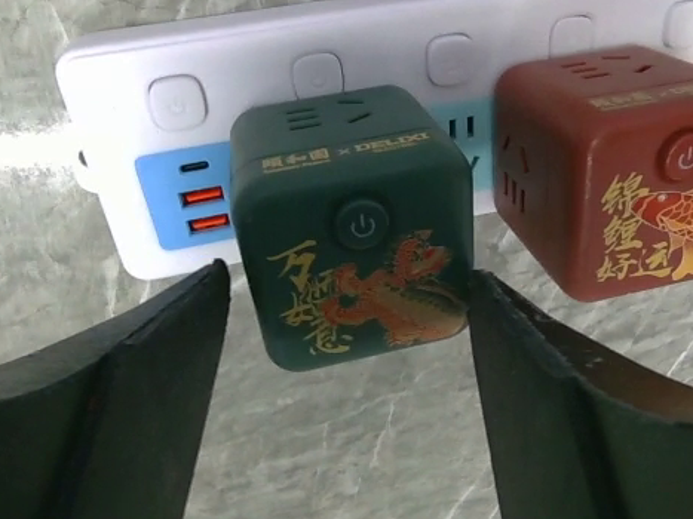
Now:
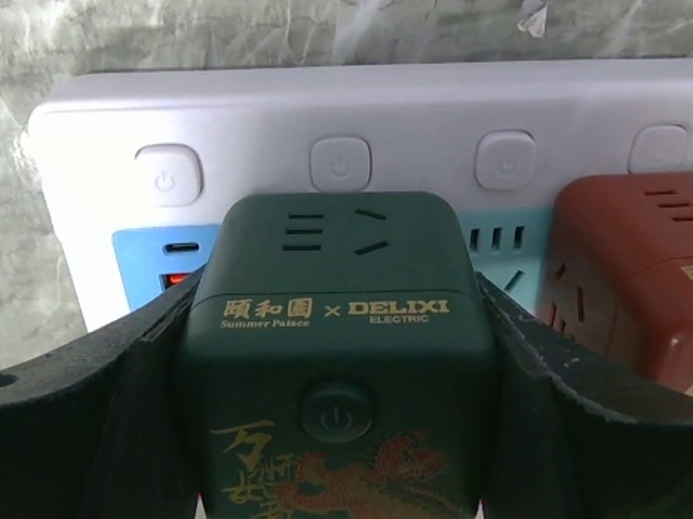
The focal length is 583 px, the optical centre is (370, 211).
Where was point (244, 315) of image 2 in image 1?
moved
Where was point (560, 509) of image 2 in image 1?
on the gripper
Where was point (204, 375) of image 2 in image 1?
on the gripper
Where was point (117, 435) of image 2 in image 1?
on the gripper
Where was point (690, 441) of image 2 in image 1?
on the gripper
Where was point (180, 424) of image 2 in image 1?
on the gripper
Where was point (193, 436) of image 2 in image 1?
on the gripper
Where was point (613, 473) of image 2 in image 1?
on the gripper
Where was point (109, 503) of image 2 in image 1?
on the gripper
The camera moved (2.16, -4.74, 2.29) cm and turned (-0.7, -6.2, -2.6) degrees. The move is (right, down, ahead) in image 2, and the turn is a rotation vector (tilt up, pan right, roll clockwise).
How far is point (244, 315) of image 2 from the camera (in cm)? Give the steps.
Same point in image 1: it moved, so can't triangulate
Depth: about 10.2 cm
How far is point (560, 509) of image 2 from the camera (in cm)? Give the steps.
Same point in image 1: it moves with the camera, so can't triangulate
Depth: about 7.2 cm
